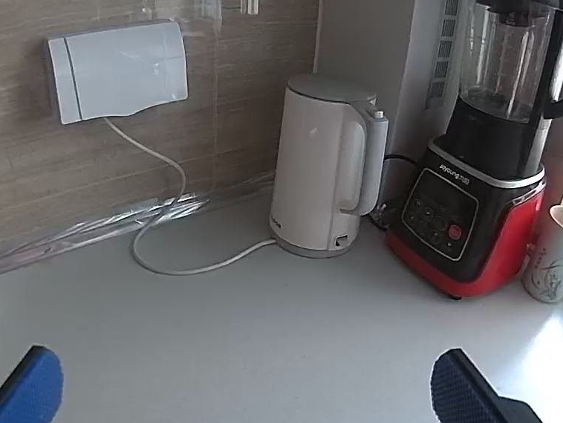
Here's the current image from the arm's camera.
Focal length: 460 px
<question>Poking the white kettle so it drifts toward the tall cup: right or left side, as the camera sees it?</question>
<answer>Left.</answer>
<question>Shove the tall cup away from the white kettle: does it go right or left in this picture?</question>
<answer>Right.</answer>
